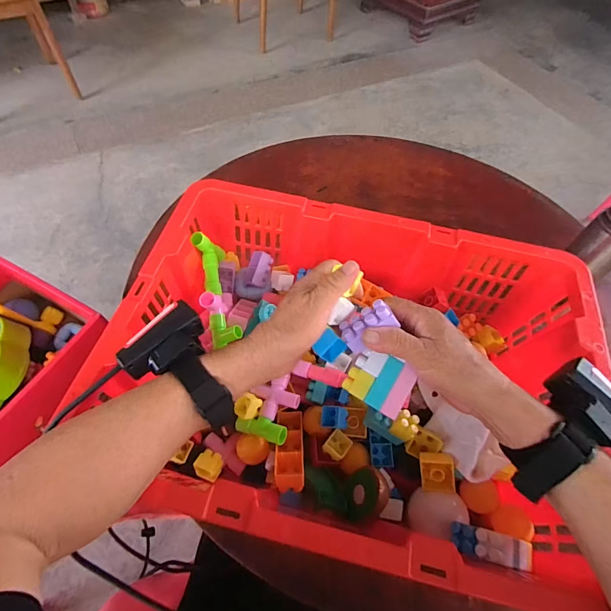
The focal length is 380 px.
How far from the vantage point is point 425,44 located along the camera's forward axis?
1.97 metres

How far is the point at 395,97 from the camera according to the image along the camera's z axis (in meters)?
1.74

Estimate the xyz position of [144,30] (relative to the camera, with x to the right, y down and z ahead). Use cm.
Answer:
(-88.2, -149.6, 198.4)

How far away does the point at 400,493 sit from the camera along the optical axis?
41.5 cm

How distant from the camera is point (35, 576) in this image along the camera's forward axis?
0.22 m

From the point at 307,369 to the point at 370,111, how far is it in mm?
1604

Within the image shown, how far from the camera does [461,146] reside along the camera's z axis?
1593 millimetres

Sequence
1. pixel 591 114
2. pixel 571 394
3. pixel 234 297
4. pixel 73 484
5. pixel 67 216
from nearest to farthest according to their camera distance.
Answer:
pixel 73 484
pixel 571 394
pixel 234 297
pixel 67 216
pixel 591 114

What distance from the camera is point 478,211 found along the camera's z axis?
0.71 m

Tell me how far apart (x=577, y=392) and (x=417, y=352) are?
0.12 m

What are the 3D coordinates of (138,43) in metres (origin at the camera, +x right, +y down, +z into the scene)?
(-0.918, -1.439, 1.997)

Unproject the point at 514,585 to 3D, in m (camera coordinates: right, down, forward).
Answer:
(0.146, 0.197, 0.275)

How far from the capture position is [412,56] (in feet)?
6.31

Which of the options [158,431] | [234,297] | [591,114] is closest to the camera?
[158,431]

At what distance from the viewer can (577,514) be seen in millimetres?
271

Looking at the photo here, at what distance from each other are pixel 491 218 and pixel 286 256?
423 millimetres

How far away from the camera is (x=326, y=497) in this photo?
0.40m

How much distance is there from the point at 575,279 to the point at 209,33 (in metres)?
2.17

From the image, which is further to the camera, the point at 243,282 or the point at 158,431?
the point at 243,282

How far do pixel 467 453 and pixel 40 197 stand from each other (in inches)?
60.45

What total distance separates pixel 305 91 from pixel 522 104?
3.211 ft

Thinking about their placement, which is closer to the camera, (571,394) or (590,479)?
(590,479)

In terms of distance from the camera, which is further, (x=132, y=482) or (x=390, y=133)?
(x=390, y=133)
